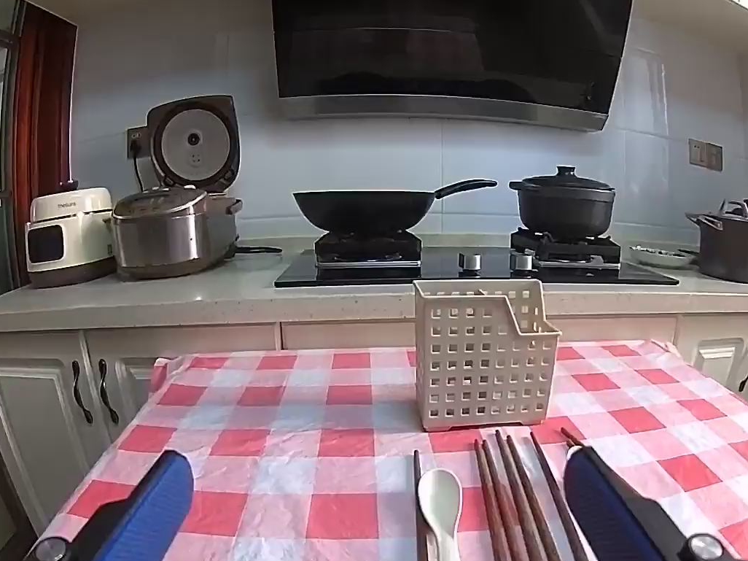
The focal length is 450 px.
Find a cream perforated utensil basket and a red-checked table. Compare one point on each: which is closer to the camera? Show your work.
Cream perforated utensil basket: pixel (484, 356), depth ≈ 44.7 cm
Red-checked table: pixel (265, 505), depth ≈ 35.5 cm
Compare the depths: 35.5 < 44.7
Answer: red-checked table
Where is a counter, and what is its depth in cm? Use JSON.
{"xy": [105, 305], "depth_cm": 67.8}
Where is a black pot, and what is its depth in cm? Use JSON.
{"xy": [564, 203], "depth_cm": 87.7}
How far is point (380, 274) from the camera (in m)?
0.83
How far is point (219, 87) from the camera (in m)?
1.11
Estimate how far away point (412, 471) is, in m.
0.40
